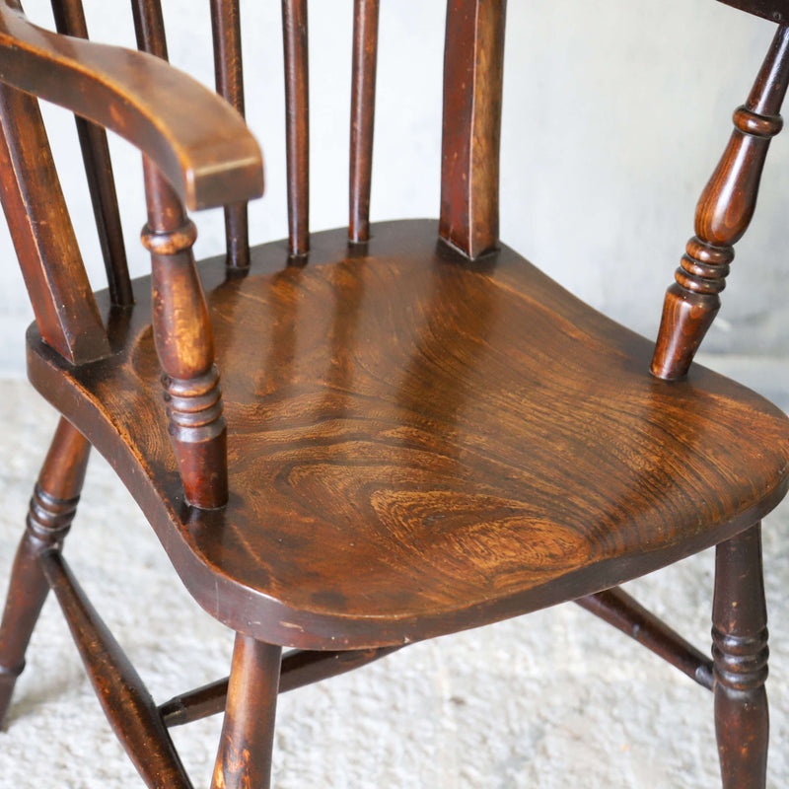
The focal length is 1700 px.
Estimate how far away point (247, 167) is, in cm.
101.0
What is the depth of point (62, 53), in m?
1.115
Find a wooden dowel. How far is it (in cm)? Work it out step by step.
Location: (289, 681)
Edges: (161, 714), (399, 647)
Size in pixels = sqrt((399 - 161)^2 + (714 - 647)^2) = 247 px
Actual size ≈ 21.0 cm
Depth = focal length * actual size / size in pixels = 1700 * 21.0 / 247 = 144.5 cm
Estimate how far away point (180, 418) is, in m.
1.163
